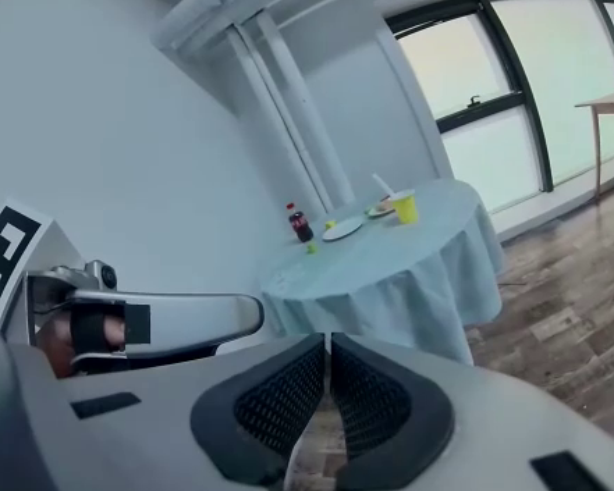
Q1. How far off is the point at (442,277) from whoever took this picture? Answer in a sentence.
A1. The point at (442,277) is at a depth of 35.9 centimeters.

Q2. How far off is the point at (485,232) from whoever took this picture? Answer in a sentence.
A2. The point at (485,232) is at a depth of 43.9 centimeters.

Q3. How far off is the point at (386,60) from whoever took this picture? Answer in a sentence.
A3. The point at (386,60) is at a depth of 90.2 centimeters.

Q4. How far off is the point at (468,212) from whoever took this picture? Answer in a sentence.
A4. The point at (468,212) is at a depth of 40.0 centimeters.

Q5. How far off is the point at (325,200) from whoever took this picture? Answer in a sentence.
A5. The point at (325,200) is at a depth of 115.8 centimeters.

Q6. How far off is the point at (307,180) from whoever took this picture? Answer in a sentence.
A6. The point at (307,180) is at a depth of 112.0 centimeters.

